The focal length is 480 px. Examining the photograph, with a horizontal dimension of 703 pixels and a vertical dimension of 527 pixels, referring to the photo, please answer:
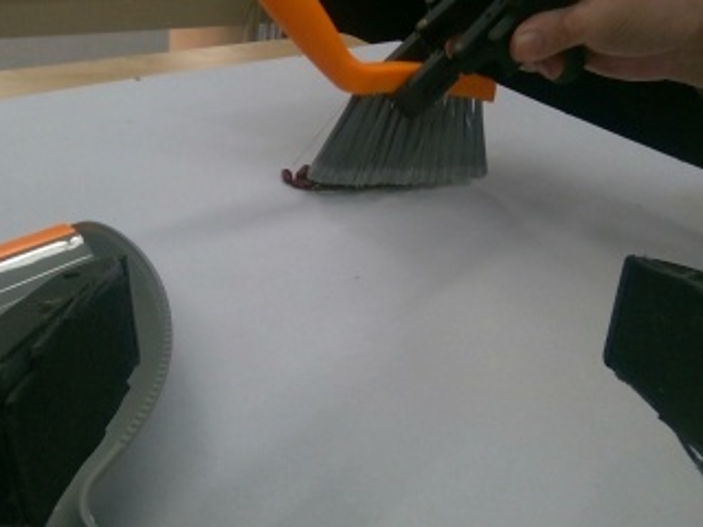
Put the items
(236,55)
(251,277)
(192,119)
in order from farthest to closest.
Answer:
1. (236,55)
2. (192,119)
3. (251,277)

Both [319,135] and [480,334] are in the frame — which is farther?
[319,135]

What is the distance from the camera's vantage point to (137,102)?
374 mm

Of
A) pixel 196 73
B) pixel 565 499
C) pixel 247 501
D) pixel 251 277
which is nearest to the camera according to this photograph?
pixel 247 501

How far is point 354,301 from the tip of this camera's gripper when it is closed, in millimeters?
140

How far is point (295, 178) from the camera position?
1.069ft

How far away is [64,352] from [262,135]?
33.2 centimetres

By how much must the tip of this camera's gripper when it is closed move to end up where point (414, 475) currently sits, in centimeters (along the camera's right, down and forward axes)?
(2.1, 7.9, 7.2)

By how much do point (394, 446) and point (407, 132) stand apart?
0.686 feet

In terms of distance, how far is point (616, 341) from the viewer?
0.092m

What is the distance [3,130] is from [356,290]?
26.1cm

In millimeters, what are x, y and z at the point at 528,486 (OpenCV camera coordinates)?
(69, 88, 192)

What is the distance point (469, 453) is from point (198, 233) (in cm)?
17.7

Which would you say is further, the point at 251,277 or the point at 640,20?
the point at 640,20

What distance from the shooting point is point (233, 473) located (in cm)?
16.8

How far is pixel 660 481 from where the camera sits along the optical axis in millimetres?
208

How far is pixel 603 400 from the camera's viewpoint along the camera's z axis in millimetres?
236

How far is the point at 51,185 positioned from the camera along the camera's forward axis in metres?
0.269

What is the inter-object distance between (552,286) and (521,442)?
0.402ft

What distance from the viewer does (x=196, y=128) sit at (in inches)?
14.16

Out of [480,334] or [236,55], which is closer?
[480,334]

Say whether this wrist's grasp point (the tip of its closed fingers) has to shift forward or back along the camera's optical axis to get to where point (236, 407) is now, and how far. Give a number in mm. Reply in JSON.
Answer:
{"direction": "forward", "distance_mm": 77}

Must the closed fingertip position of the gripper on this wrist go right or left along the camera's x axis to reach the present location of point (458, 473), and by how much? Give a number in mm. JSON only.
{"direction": "right", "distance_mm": 39}

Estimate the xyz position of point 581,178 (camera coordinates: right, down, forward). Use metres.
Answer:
(0.205, -0.076, 0.439)

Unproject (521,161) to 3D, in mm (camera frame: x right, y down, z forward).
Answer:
(153, -92, 440)

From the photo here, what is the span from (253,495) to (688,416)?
135 mm

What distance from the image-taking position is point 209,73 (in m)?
0.452
